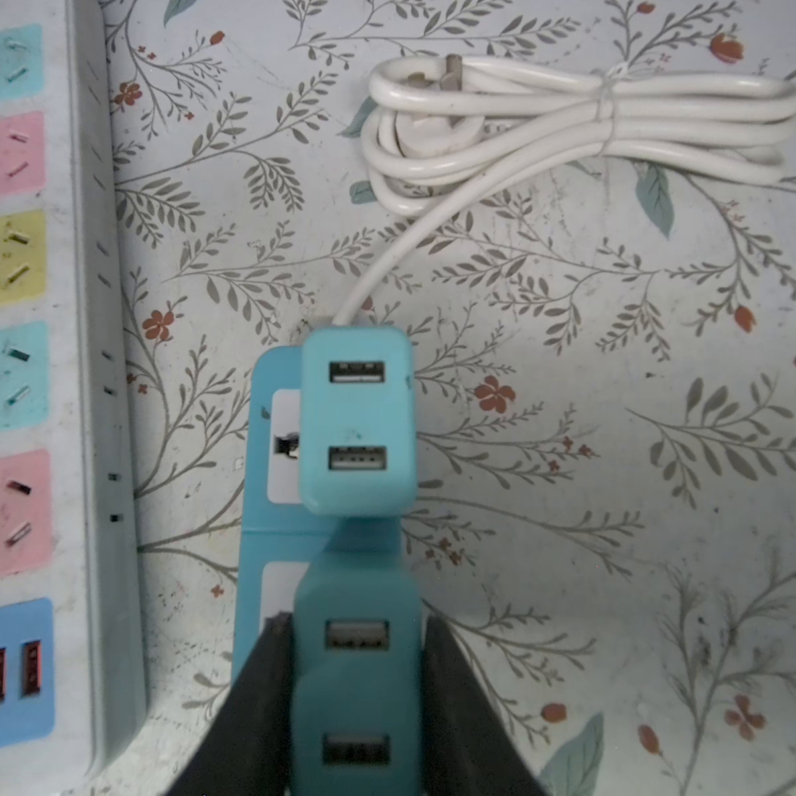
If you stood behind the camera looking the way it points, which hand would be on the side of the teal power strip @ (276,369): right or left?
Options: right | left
left
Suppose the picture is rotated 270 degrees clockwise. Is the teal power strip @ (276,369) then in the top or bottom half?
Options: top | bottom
bottom
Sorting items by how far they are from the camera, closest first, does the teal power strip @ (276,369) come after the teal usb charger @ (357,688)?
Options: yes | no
yes
